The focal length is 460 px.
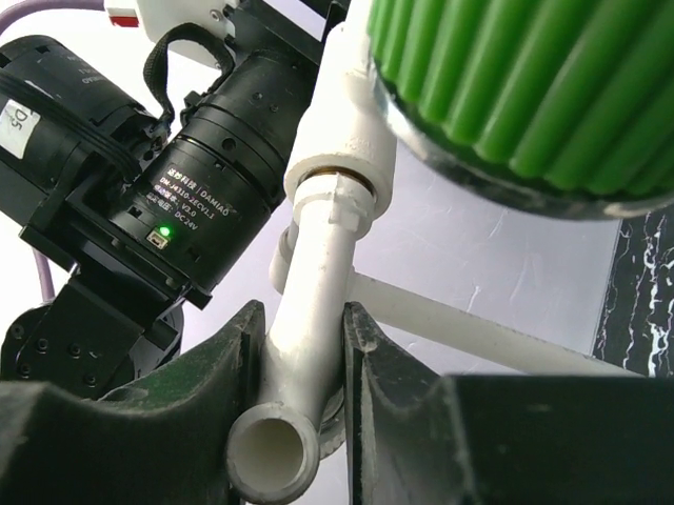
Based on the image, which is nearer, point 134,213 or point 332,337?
point 332,337

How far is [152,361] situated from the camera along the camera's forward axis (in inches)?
7.79

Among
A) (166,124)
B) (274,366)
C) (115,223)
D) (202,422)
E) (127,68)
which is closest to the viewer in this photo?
(202,422)

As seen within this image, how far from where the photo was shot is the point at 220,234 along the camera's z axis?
188 mm

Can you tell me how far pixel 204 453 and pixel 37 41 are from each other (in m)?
0.19

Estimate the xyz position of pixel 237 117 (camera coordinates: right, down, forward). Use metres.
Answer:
(-0.042, -0.057, 0.191)

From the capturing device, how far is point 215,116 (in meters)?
0.19

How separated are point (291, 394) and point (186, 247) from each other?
0.10 metres

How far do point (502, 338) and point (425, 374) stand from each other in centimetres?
13.2

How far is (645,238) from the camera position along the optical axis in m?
0.55

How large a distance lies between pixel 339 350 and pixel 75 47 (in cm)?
70.9

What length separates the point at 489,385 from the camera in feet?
0.12

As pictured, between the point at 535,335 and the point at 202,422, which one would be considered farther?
the point at 535,335

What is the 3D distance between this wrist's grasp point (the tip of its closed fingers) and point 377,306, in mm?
50

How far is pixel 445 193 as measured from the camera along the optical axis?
650 mm

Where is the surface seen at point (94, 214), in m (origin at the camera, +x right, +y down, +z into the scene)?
(-0.097, -0.015, 0.180)

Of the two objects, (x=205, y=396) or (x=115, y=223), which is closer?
(x=205, y=396)

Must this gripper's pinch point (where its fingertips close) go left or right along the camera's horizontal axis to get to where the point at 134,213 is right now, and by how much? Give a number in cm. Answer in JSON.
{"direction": "left", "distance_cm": 7.0}

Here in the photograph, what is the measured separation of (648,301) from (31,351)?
578 millimetres

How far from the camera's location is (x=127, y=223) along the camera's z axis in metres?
0.18

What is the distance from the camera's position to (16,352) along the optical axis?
0.18 metres

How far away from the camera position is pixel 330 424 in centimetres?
11.4

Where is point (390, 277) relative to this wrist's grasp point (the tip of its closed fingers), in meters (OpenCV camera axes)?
(0.083, 0.014, 0.473)

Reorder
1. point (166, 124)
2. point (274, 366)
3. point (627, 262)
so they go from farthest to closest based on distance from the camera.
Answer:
point (627, 262)
point (166, 124)
point (274, 366)

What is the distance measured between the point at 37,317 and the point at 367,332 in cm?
14.8

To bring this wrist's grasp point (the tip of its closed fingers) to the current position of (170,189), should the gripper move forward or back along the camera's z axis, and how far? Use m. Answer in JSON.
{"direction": "forward", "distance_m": 0.033}

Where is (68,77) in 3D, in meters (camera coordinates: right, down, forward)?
(-0.107, -0.070, 0.179)
